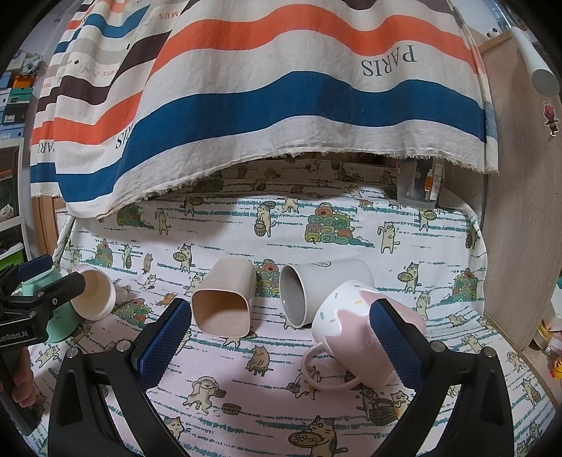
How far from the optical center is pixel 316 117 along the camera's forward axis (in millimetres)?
230

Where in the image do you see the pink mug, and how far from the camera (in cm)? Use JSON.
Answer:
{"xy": [354, 327], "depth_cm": 16.6}

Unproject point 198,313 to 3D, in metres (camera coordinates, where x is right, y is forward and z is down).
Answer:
(-0.102, 0.244, 0.095)

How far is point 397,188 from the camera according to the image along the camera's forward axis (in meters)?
0.33

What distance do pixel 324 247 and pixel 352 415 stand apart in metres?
0.24

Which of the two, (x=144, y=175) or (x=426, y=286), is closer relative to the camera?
(x=144, y=175)

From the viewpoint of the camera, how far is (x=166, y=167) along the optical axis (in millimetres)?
233

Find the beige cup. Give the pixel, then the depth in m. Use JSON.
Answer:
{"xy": [224, 302], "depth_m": 0.293}

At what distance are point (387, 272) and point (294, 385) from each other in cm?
23.3

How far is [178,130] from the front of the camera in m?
0.22

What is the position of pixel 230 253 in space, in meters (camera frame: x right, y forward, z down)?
(-0.084, 0.353, 0.027)

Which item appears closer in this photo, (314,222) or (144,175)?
(144,175)

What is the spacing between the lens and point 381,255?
31.9 centimetres

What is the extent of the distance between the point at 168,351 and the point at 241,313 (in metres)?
0.22

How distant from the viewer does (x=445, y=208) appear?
0.30m

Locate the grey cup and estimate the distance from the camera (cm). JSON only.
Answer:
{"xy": [315, 288], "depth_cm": 23.7}

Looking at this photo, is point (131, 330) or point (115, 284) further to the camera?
point (115, 284)

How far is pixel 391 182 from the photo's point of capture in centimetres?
43.2

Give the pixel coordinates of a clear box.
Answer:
(419, 186)

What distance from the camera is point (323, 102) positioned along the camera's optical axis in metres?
0.23

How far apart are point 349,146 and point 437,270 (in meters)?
0.26

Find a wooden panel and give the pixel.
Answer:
[520, 210]
